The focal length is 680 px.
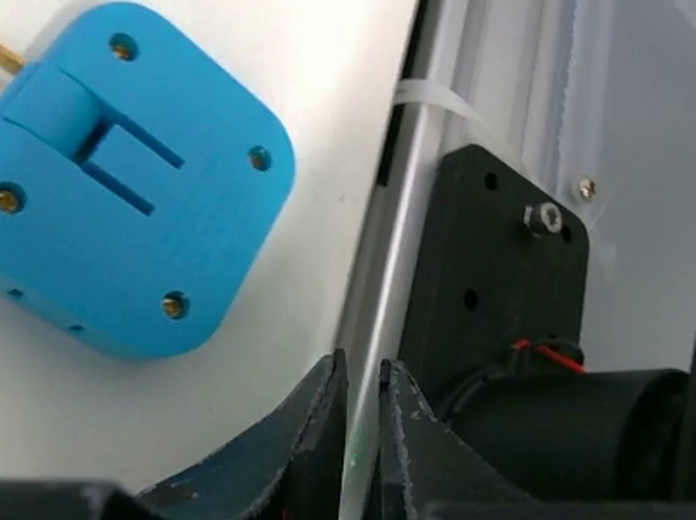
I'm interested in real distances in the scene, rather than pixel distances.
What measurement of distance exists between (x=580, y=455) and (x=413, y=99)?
12.2 centimetres

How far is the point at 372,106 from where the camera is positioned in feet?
0.667

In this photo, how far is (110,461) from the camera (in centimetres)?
14.1

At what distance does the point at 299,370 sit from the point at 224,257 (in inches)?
1.62

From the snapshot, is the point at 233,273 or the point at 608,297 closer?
the point at 233,273

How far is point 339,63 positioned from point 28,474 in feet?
0.433

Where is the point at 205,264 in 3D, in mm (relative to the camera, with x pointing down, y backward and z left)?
(1, -143, 29)

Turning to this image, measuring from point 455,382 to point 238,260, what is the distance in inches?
2.96

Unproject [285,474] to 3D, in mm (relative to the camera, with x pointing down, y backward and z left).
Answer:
(27, -84, 8)

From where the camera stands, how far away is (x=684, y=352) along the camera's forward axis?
0.287 meters

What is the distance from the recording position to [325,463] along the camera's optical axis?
120 mm

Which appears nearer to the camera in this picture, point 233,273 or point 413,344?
point 233,273

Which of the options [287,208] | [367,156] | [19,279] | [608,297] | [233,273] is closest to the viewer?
[19,279]

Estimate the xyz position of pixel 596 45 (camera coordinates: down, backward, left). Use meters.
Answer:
(-0.089, -0.280, -0.103)

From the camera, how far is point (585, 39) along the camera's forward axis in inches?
10.83

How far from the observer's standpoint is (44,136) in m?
0.129

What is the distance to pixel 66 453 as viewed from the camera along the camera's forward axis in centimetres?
13.6

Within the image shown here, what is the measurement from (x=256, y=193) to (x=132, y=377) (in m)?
0.048

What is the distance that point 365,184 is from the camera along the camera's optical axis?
7.73 inches

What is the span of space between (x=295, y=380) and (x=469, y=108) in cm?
10.6

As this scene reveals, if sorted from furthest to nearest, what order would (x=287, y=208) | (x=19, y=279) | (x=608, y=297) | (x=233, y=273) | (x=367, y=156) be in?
(x=608, y=297), (x=367, y=156), (x=287, y=208), (x=233, y=273), (x=19, y=279)

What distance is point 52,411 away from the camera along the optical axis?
136mm
